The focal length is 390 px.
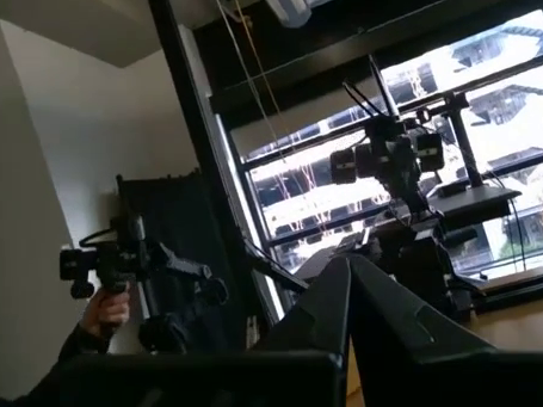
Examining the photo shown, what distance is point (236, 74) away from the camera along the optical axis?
12.082 ft

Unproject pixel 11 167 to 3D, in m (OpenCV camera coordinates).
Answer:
(-1.650, -0.228, 2.634)

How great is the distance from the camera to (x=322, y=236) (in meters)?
3.661

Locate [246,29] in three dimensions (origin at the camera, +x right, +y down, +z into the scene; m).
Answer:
(-0.222, -1.602, 3.599)

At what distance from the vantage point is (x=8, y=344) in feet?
8.803

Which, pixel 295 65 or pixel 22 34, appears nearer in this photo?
pixel 22 34

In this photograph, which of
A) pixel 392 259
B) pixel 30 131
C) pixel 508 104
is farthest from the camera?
pixel 508 104

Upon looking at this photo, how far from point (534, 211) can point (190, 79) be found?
3426mm

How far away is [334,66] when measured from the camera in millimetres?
3468

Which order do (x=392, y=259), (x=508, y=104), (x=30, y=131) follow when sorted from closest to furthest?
1. (x=392, y=259)
2. (x=30, y=131)
3. (x=508, y=104)

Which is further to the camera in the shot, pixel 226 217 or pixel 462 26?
pixel 462 26

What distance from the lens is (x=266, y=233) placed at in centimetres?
381.3

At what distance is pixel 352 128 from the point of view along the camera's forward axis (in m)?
3.556

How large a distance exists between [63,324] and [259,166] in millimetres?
2054

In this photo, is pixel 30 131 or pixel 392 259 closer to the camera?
pixel 392 259

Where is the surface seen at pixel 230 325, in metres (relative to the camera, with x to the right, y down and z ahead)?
(-0.303, 0.933, 2.998)

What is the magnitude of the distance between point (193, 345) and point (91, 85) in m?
2.763

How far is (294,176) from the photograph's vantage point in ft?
12.200

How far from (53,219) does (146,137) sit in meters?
1.173

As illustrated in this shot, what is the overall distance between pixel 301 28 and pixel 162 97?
4.517ft

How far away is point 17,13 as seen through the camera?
8.411 feet

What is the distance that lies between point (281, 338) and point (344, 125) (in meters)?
3.652

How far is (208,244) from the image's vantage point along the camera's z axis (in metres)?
3.216
